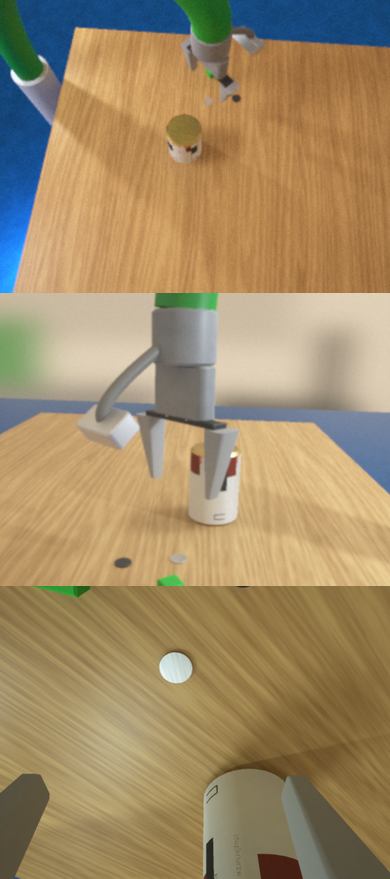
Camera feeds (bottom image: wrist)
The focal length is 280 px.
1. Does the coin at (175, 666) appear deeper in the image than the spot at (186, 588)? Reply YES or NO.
YES
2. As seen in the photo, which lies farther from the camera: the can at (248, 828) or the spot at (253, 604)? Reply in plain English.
the can at (248, 828)
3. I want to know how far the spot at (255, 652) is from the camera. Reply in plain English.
Roughly 6.8 inches.
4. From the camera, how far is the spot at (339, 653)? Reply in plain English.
Approximately 6.8 inches.
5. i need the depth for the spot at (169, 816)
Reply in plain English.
Looks like 10.9 inches.
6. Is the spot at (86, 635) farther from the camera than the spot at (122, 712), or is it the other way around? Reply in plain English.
The spot at (122, 712) is further away.
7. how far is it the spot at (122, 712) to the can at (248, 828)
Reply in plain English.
Approximately 4.6 inches.
